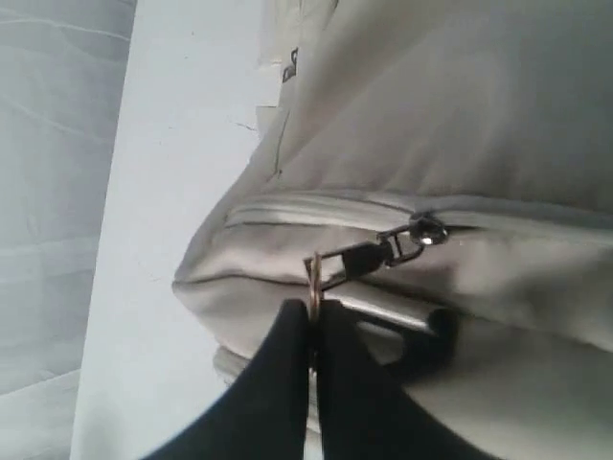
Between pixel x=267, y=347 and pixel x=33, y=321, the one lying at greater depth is pixel x=33, y=321.
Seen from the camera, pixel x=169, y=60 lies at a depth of 22.9 inches.
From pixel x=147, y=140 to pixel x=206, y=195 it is 5.9 inches.
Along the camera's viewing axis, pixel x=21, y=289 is 26.9 inches out.
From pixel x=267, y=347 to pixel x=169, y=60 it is 21.9 inches.
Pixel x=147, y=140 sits 24.1 inches from the camera.
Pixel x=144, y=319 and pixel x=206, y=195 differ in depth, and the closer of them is pixel x=206, y=195.
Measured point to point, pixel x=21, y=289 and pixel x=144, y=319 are 8.3 inches apart.
